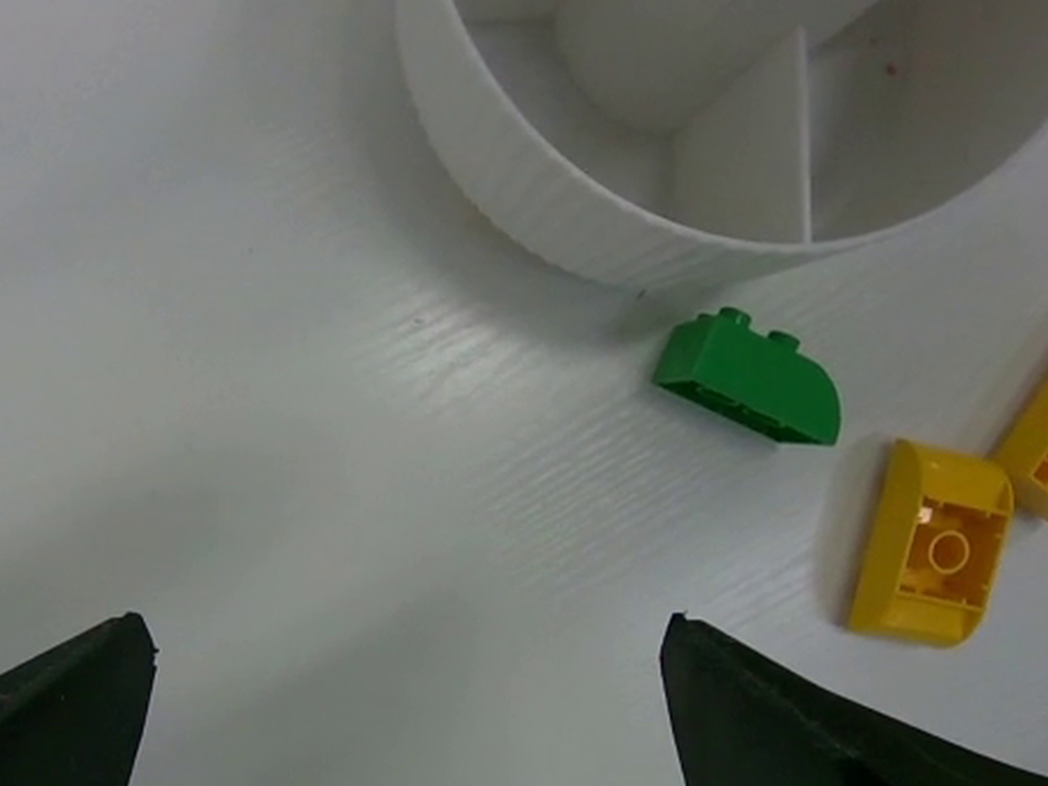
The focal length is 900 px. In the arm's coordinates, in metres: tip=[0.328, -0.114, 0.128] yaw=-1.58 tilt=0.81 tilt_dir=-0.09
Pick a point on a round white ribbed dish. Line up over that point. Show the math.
Round white ribbed dish: at (1035, 30)
Going straight down, the gripper lands at: (383, 564)
Offset right in the image ~ 0.142 m
Offset up in the image ~ 0.124 m
Image right, in the arm's axes = (cos(yaw), sin(yaw)) = (cos(-1.58), sin(-1.58)) = (-0.009, -1.000)
Image up, in the arm's axes = (-sin(yaw), cos(yaw)) = (1.000, -0.009)
Move = offset right * image right + offset up * image up = 0.142 * (-0.009, -1.000) + 0.124 * (1.000, -0.009) = (0.123, -0.143) m
New position = tip + move = (0.328, -0.114) + (0.123, -0.143) = (0.451, -0.257) m
Length of the move = sqrt(0.123**2 + (-0.143)**2) = 0.189 m
Already lined up (within 0.02 m)? 0.189 >= 0.02, so no
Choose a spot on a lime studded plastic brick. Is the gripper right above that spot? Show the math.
Lime studded plastic brick: at (746, 377)
Going straight down, the gripper lands at: (383, 564)
Offset right in the image ~ 0.099 m
Offset up in the image ~ 0.053 m
Image right, in the arm's axes = (cos(yaw), sin(yaw)) = (cos(-1.58), sin(-1.58)) = (-0.009, -1.000)
Image up, in the arm's axes = (-sin(yaw), cos(yaw)) = (1.000, -0.009)
Move = offset right * image right + offset up * image up = 0.099 * (-0.009, -1.000) + 0.053 * (1.000, -0.009) = (0.052, -0.099) m
New position = tip + move = (0.328, -0.114) + (0.052, -0.099) = (0.380, -0.213) m
Length of the move = sqrt(0.052**2 + (-0.099)**2) = 0.112 m
Lined up (within 0.02 m)? 0.112 >= 0.02, so no
